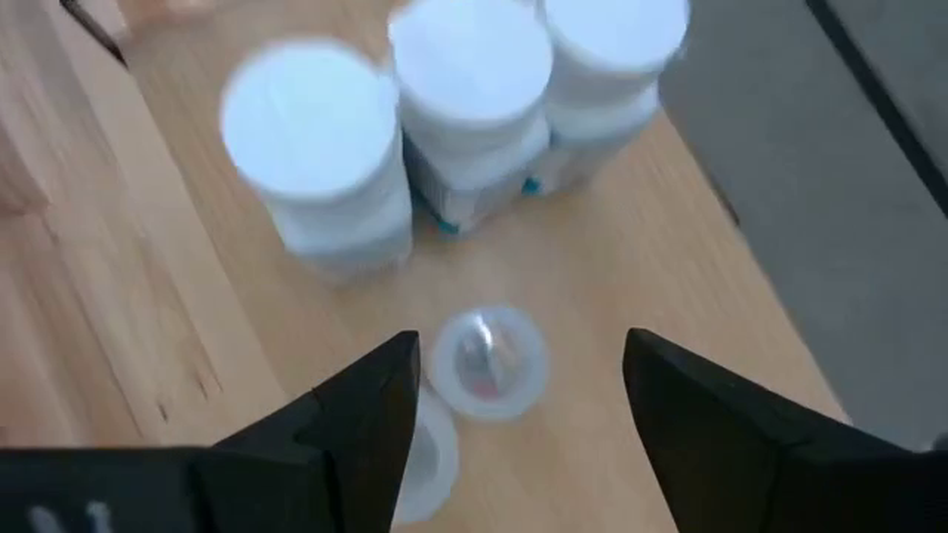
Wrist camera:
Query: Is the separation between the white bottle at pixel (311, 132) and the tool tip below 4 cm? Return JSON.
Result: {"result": false}
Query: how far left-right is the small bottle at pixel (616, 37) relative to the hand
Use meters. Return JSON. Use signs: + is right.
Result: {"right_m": 0.025}
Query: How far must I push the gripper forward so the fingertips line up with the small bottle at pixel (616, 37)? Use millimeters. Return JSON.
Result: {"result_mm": 40}
